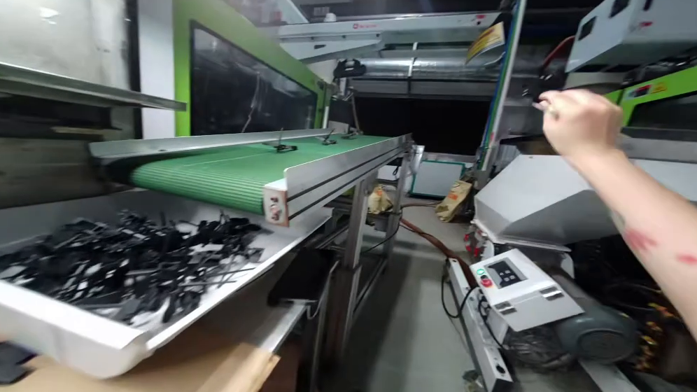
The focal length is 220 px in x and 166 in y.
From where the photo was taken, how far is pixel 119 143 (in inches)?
22.10

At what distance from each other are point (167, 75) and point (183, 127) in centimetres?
19.3

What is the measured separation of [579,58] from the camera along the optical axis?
121.1 centimetres

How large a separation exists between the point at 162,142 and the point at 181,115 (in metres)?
0.212

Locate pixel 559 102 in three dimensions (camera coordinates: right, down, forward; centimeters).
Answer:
(24.4, -14.2, 22.6)

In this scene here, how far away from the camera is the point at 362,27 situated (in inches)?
52.39

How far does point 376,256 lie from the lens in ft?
4.793

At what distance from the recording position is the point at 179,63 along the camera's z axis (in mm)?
660

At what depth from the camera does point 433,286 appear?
1525 millimetres

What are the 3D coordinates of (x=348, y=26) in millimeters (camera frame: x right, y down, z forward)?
(-3, -1518, 1339)

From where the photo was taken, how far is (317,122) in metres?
1.559

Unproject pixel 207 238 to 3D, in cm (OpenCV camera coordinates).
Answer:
(-27.3, 10.7, 46.8)

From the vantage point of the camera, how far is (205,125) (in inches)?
49.30

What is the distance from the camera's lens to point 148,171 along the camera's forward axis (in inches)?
17.64
